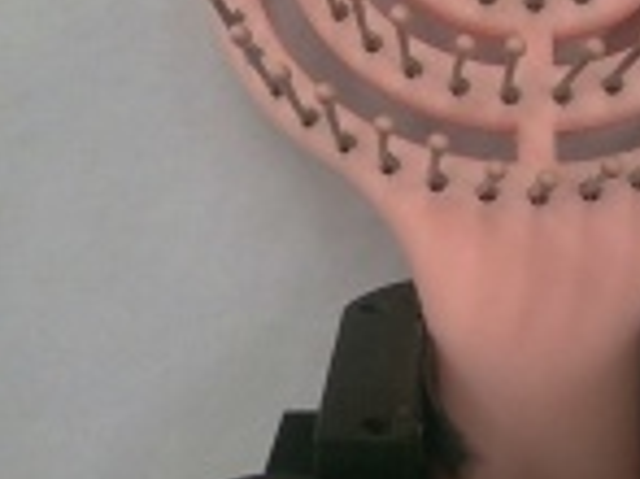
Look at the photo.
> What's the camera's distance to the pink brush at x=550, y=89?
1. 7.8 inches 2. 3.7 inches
2
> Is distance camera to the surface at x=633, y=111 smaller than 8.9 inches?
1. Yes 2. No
1
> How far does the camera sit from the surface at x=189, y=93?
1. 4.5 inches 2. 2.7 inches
1
